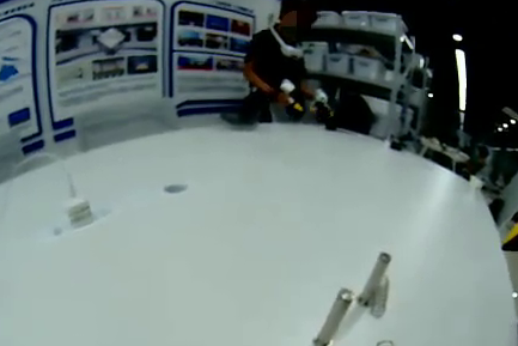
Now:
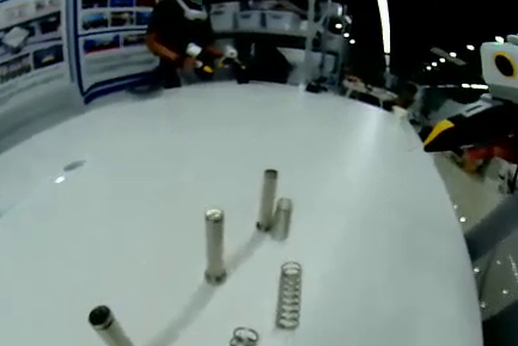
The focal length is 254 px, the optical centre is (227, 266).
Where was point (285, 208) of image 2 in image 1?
[383, 286]
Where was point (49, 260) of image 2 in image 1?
[153, 285]
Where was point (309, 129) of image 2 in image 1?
[397, 196]
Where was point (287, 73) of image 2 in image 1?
[370, 124]
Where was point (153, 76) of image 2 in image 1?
[243, 105]
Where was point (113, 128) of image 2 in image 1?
[211, 156]
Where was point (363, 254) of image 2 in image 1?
[439, 338]
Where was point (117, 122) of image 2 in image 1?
[214, 150]
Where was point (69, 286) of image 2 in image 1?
[177, 320]
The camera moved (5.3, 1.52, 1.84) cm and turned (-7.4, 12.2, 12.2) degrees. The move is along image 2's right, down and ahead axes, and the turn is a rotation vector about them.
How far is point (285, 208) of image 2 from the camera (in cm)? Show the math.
In image 1: (383, 286)
Lens distortion: too large to triangulate
Estimated depth ≈ 23.8 cm
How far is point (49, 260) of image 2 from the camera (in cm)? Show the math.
In image 1: (153, 285)
Lens distortion: too large to triangulate
Estimated depth ≈ 20.0 cm
